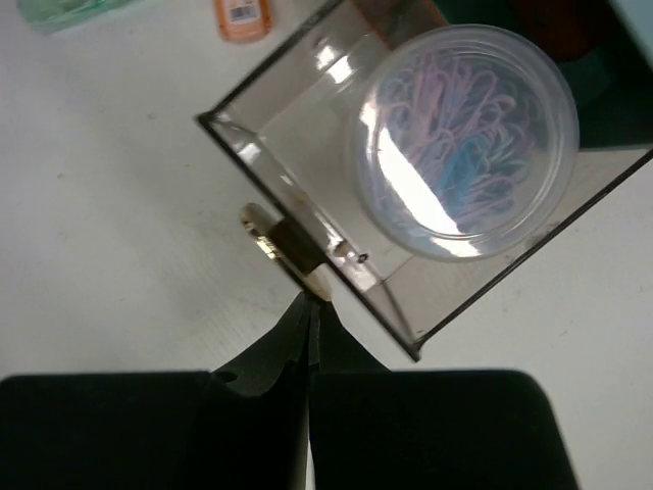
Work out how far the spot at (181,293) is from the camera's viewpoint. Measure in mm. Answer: roughly 246 mm
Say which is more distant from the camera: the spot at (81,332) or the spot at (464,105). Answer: the spot at (81,332)
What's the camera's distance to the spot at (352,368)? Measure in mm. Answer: roughly 80 mm
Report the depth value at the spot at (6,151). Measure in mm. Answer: roughly 226 mm
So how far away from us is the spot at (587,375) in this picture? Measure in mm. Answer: roughly 265 mm
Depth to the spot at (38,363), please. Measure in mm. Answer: roughly 252 mm
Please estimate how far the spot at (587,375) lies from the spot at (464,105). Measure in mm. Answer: roughly 245 mm
